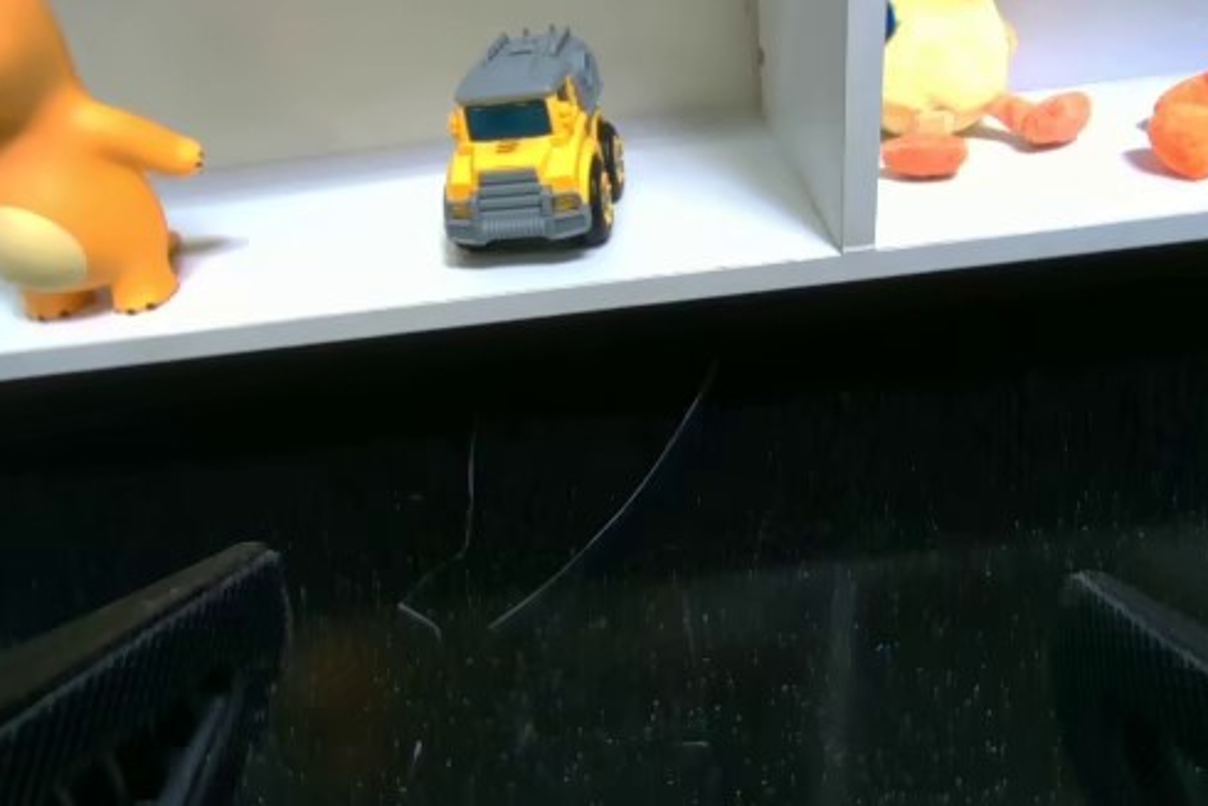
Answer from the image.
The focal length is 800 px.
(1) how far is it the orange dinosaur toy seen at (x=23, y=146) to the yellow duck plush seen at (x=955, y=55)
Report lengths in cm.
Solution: 36.3 centimetres
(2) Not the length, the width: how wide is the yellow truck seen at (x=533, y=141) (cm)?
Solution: 7.2 centimetres
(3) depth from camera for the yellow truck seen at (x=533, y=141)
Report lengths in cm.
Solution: 31.3 centimetres
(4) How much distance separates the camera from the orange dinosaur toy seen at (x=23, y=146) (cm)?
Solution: 28.9 centimetres
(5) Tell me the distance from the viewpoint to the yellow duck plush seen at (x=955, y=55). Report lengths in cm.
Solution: 33.2 centimetres
